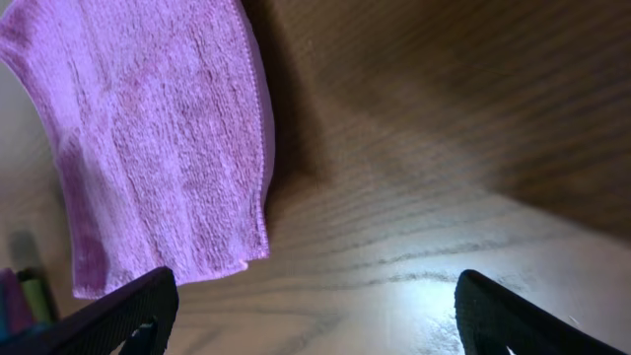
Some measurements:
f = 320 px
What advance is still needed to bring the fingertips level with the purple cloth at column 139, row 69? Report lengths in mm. 161 mm forward.
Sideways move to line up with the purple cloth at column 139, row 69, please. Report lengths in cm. Best guess: 12.2 cm to the left.
